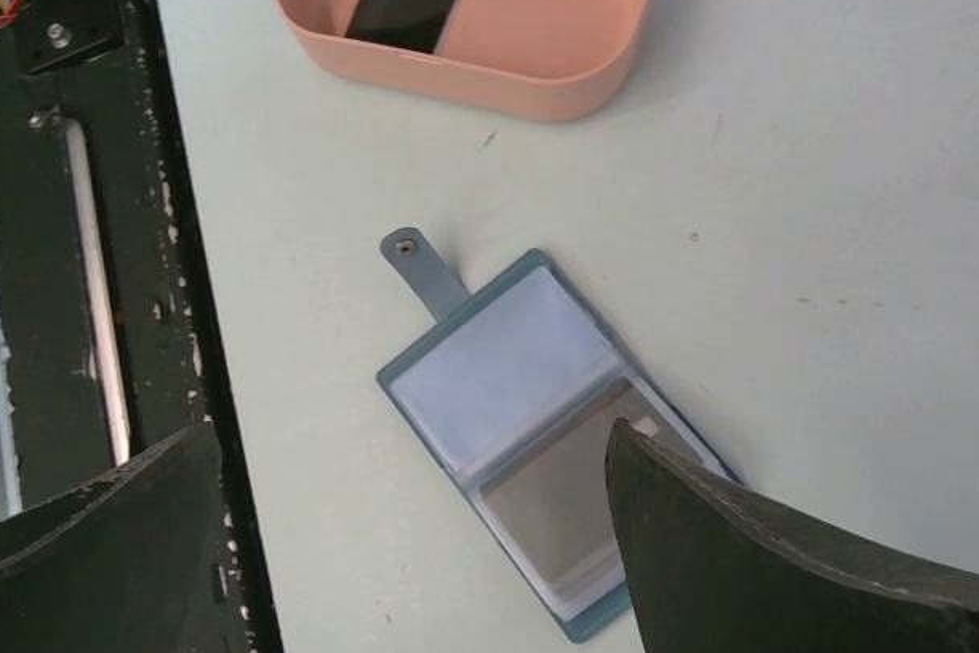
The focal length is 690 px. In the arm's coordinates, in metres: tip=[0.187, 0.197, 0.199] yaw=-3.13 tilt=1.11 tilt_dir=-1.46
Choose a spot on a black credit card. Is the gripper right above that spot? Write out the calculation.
Black credit card: pixel (399, 20)
Spot straight below the gripper: (490, 478)
Gap right in the image ≈ -0.045 m
Gap up in the image ≈ 0.253 m
Image right, in the arm's axes = (cos(yaw), sin(yaw)) = (cos(-3.13), sin(-3.13)) = (-1.000, -0.012)
Image up, in the arm's axes = (-sin(yaw), cos(yaw)) = (0.012, -1.000)
Move = gap right * image right + gap up * image up = -0.045 * (-1.000, -0.012) + 0.253 * (0.012, -1.000) = (0.048, -0.252) m
New position = tip + move = (0.187, 0.197) + (0.048, -0.252) = (0.235, -0.055) m
Length of the move = sqrt(0.048^2 + (-0.252)^2) = 0.257 m
Lined up (within 0.02 m)? 0.257 >= 0.02, so no
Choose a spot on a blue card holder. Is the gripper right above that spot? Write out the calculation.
Blue card holder: pixel (517, 380)
Spot straight below the gripper: (490, 478)
Gap right in the image ≈ 0.014 m
Gap up in the image ≈ 0.047 m
Image right, in the arm's axes = (cos(yaw), sin(yaw)) = (cos(-3.13), sin(-3.13)) = (-1.000, -0.012)
Image up, in the arm's axes = (-sin(yaw), cos(yaw)) = (0.012, -1.000)
Move = gap right * image right + gap up * image up = 0.014 * (-1.000, -0.012) + 0.047 * (0.012, -1.000) = (-0.013, -0.047) m
New position = tip + move = (0.187, 0.197) + (-0.013, -0.047) = (0.174, 0.150) m
Length of the move = sqrt((-0.013)^2 + (-0.047)^2) = 0.049 m
Lined up (within 0.02 m)? 0.049 >= 0.02, so no
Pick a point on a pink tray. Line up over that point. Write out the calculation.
Pink tray: pixel (517, 79)
Spot straight below the gripper: (490, 478)
Gap right in the image ≈ 0.020 m
Gap up in the image ≈ 0.184 m
Image right, in the arm's axes = (cos(yaw), sin(yaw)) = (cos(-3.13), sin(-3.13)) = (-1.000, -0.012)
Image up, in the arm's axes = (-sin(yaw), cos(yaw)) = (0.012, -1.000)
Move = gap right * image right + gap up * image up = 0.020 * (-1.000, -0.012) + 0.184 * (0.012, -1.000) = (-0.018, -0.184) m
New position = tip + move = (0.187, 0.197) + (-0.018, -0.184) = (0.169, 0.013) m
Length of the move = sqrt((-0.018)^2 + (-0.184)^2) = 0.185 m
Lined up before the move (within 0.02 m)? 0.185 >= 0.02, so no
